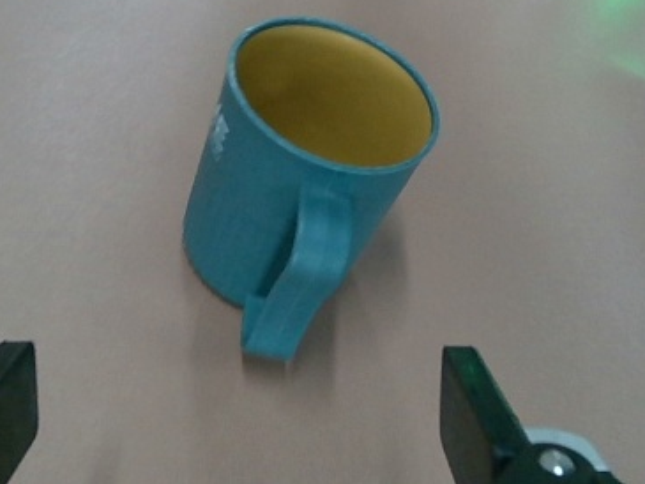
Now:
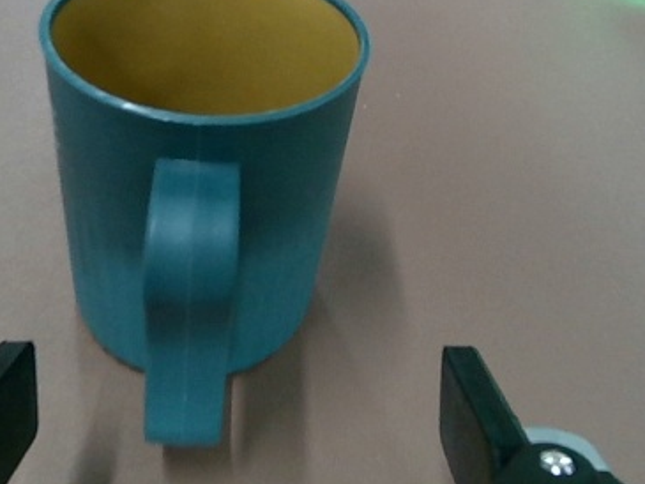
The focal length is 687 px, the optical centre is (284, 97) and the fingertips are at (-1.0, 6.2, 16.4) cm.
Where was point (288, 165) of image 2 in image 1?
[375, 199]
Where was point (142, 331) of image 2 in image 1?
[254, 280]
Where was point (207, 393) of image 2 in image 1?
[297, 329]
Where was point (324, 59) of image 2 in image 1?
[407, 124]
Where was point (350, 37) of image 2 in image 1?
[426, 113]
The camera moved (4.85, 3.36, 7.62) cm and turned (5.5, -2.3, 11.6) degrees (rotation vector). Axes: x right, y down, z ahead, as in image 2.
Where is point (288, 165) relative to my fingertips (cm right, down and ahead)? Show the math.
Same point in image 1: (375, 199)
Lens distortion: small
Without the rotation = (375, 199) rotated by (-5.5, 2.3, -11.6) degrees = (431, 244)
Disparity in x = 431 - 288 = 143 px
Pixels from centre = 431 - 284 = 147 px
Depth = (focal length · move right - pixels from centre · move ahead) / disparity = (687 · 4.85 - 147 · 7.62) / 143 = (3331.95 - 1120.14) / 143 = 2211.81 / 143 = 15.5 cm
Right of the camera = (x - centre x) · depth / focal length = (288 - 284) · 15.5 / 687 = 0.1 cm
Down from the camera = (y - centre y) · depth / focal length = (165 - 97) · 15.5 / 687 = 1.5 cm
Offset = (right, down, depth) - fingertips = (0.1, 1.5, 15.5) - (-1.0, 6.2, 16.4) = (1.1, -4.7, -0.9) cm
Between the fingers? no
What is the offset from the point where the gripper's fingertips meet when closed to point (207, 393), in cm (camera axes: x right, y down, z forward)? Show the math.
Same point in image 1: (297, 329)
Lens distortion: small
Without the rotation = (297, 329) rotated by (-5.5, 2.3, -11.6) degrees = (381, 395)
Disparity in x = 381 - 207 = 174 px
Pixels from centre = 381 - 284 = 97 px
Depth = (focal length · move right - pixels from centre · move ahead) / disparity = (687 · 4.85 - 97 · 7.62) / 174 = (3331.95 - 739.14) / 174 = 2592.81 / 174 = 14.9 cm
Right of the camera = (x - centre x) · depth / focal length = (207 - 284) · 14.9 / 687 = -1.7 cm
Down from the camera = (y - centre y) · depth / focal length = (393 - 97) · 14.9 / 687 = 6.4 cm
Offset = (right, down, depth) - fingertips = (-1.7, 6.4, 14.9) - (-1.0, 6.2, 16.4) = (-0.7, 0.2, -1.5) cm
Between the fingers? yes
